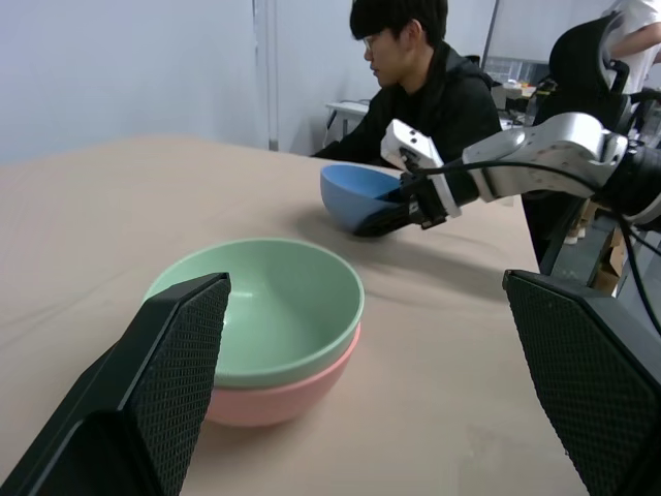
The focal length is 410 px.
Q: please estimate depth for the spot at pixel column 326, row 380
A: Close to 0.221 m.
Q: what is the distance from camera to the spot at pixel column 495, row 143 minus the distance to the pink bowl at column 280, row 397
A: That's about 0.175 m.
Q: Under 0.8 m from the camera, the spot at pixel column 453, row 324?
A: Yes.
